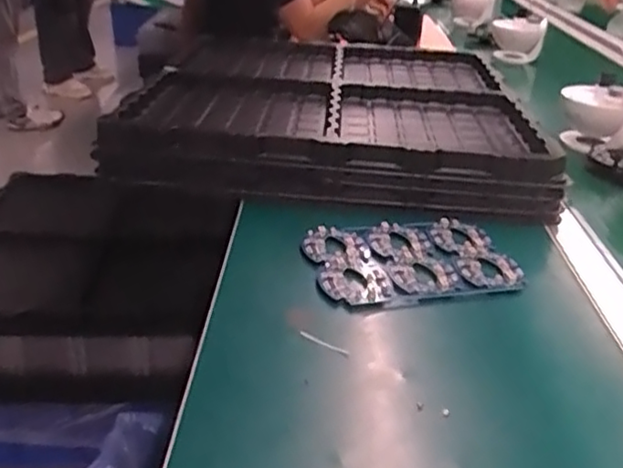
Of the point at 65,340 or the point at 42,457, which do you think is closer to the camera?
the point at 65,340

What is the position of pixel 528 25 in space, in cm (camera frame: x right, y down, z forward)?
(53.8, -51.7, 158.9)

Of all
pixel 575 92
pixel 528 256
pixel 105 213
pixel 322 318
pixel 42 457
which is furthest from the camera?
pixel 105 213

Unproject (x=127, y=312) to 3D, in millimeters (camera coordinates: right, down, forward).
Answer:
(-372, 158, 1297)

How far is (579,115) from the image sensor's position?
98.1 centimetres

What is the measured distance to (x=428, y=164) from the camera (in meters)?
0.730

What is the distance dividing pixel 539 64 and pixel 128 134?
46.30 inches

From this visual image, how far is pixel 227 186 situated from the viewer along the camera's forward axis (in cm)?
82.8

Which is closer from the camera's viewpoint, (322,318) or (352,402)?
(352,402)

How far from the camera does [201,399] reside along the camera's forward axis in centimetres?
46.0

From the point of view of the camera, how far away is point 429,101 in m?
1.009

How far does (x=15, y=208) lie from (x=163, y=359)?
0.528 meters

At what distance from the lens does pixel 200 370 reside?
49.0cm

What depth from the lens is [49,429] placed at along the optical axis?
48.17 inches

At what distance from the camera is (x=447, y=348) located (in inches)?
20.67

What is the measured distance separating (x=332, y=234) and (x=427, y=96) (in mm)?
440

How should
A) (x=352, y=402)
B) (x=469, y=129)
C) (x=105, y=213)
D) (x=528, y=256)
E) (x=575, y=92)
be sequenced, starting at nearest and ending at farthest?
(x=352, y=402) → (x=528, y=256) → (x=469, y=129) → (x=575, y=92) → (x=105, y=213)

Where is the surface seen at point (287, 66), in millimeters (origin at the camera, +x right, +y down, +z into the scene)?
(-45, -312, 1194)

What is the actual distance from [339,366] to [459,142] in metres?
0.459

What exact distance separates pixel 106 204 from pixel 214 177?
625mm

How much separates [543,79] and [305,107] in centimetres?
87.7

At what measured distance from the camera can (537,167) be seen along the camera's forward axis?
0.733 metres
